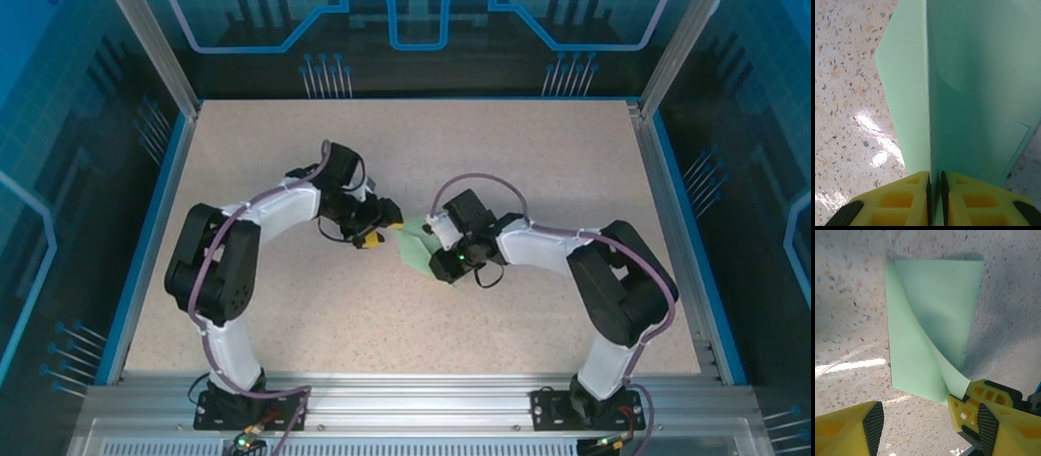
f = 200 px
the paper at column 983, row 87 from fingertips, gripper axes - Right 23 millimetres; up 39 millimetres; forward 23 millimetres.
